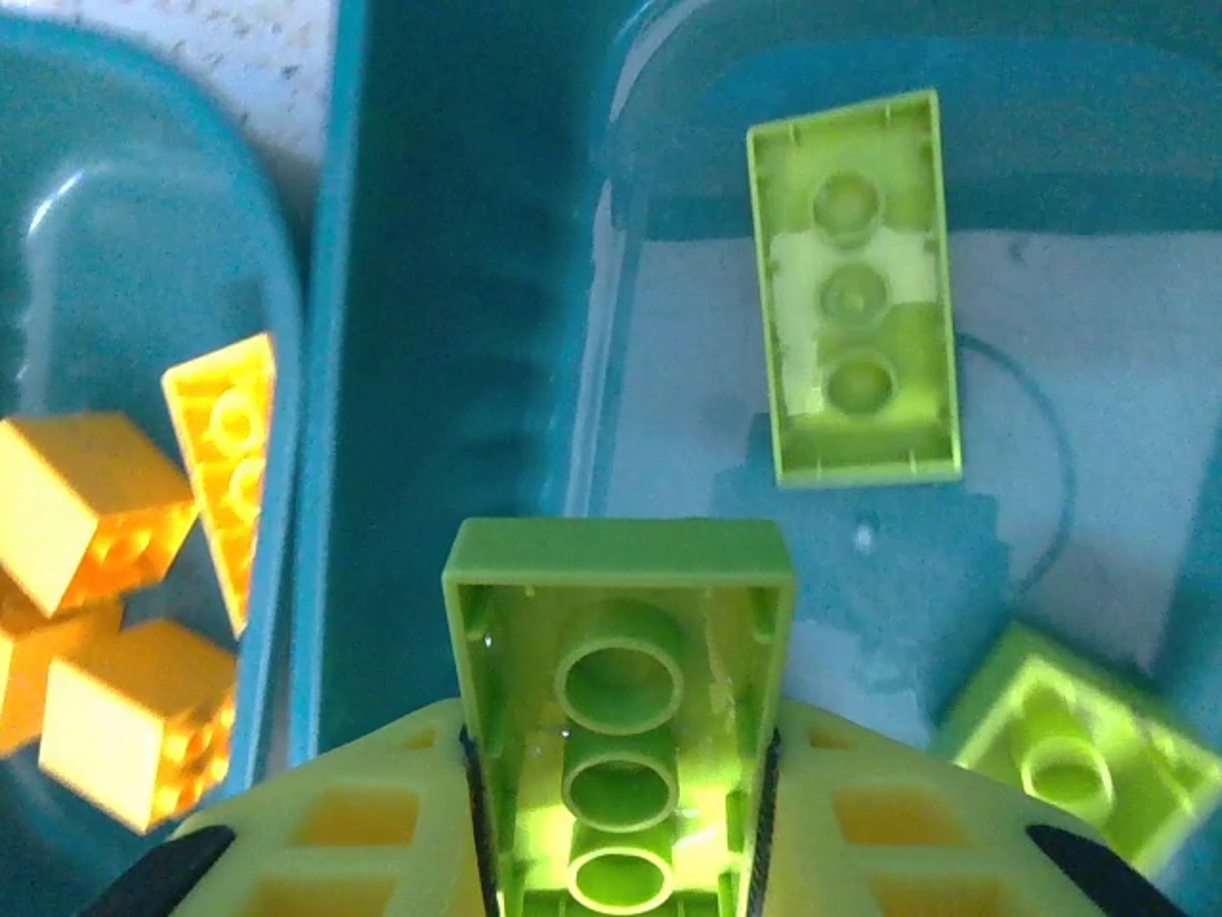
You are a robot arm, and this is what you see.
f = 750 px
Is this statement false or true: the light green lego at 846,180 is not to the right of the green brick at 1051,725? Answer: True.
Pushing the light green lego at 846,180 from its right side in the image, would it travel toward the middle or the edge of the photo? Answer: The middle.
If you covered the right half of this photo with your hand, would most of the green brick at 1051,725 still be visible? Answer: No.
